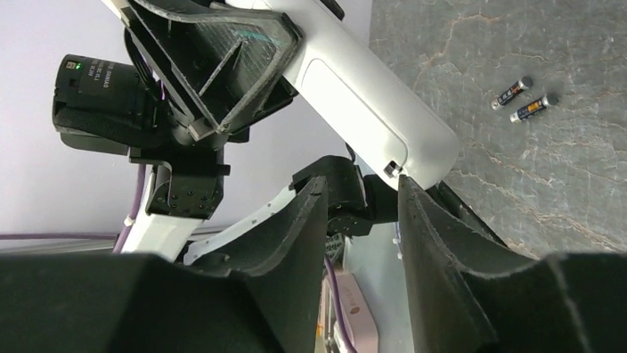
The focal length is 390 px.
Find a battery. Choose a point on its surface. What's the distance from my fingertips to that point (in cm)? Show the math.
Where the fingertips would meet: pixel (362, 184), depth ≈ 14.9 cm
Battery: pixel (524, 85), depth ≈ 29.4 cm
Ahead = object depth − fingertip depth = 29.4 − 14.9 = 14.5 cm
Right of the fingertips ≈ 12.3 cm
Down from the fingertips ≈ -5.9 cm
Total distance = √(ahead² + right² + down²) = √(14.5² + 12.3² + (-5.9)²) = 19.9 cm
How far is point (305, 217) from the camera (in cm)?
9.9
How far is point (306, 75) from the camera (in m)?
0.18
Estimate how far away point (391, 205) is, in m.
0.46
